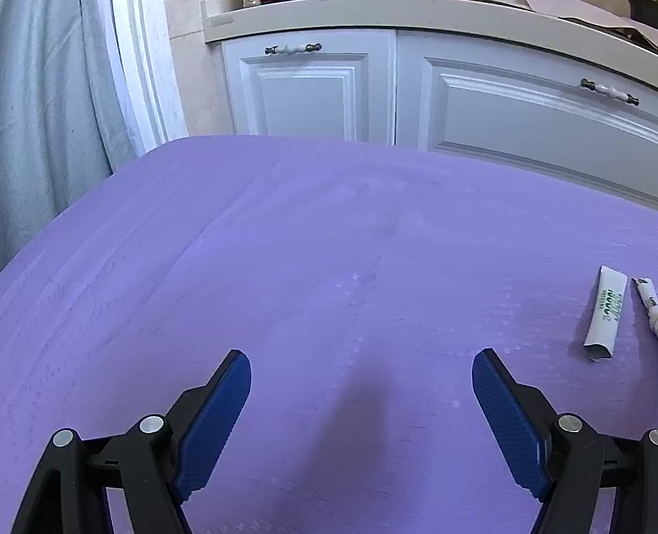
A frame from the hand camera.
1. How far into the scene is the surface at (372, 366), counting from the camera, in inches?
6.5 in
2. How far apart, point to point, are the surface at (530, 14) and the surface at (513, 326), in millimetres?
514 mm
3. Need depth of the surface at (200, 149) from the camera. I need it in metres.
0.400 m
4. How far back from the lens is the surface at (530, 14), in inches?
14.0 in
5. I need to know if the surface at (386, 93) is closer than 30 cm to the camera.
no
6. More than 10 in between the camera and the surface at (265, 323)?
no
